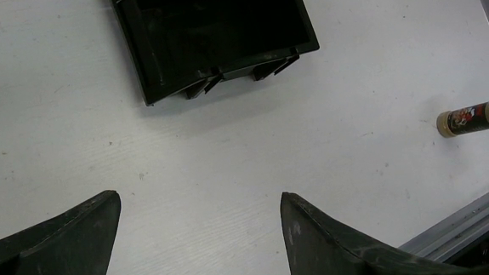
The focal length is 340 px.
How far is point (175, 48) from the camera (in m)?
0.369
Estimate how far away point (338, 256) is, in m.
0.082
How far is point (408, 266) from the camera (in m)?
0.068
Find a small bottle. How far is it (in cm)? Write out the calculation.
Position in the image: (463, 118)
Edge pixels: (461, 109), (466, 132)
Size in pixels = √((466 - 461)² + (132 - 109)²) = 24 px
Physical size ≈ 3.3 cm
Distance = focal length × physical size / size in pixels = 340 × 3.3 / 24 = 46.8 cm
